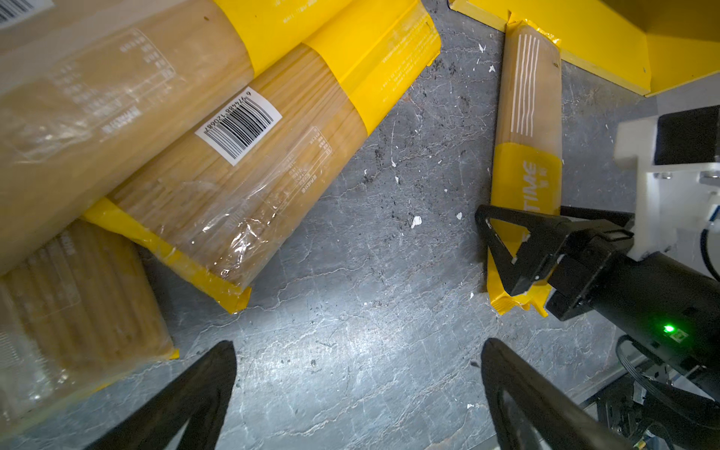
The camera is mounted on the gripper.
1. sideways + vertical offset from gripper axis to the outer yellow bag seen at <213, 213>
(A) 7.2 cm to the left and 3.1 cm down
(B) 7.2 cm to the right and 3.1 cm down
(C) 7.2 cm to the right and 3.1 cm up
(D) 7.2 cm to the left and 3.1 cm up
(D) 7.2 cm to the left and 3.1 cm up
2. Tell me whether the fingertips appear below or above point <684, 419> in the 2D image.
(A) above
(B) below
(A) above
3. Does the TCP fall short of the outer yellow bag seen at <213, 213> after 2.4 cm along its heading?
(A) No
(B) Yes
(B) Yes
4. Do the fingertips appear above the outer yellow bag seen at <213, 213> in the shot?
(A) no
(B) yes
(A) no
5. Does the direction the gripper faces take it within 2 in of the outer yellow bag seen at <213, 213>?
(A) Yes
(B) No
(B) No
